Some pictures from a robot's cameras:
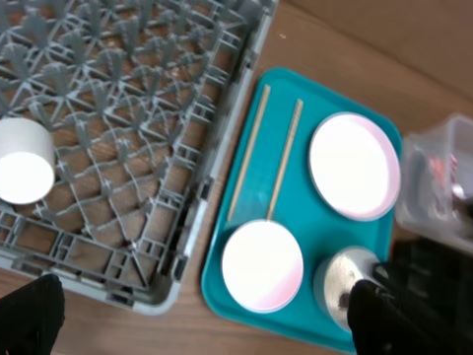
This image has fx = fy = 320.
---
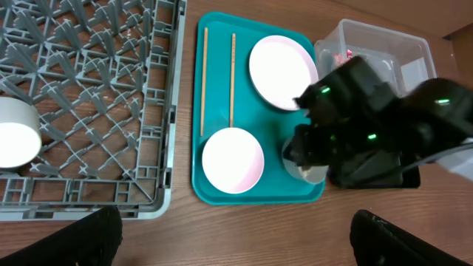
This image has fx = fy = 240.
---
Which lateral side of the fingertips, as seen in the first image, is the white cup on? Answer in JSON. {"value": "left"}
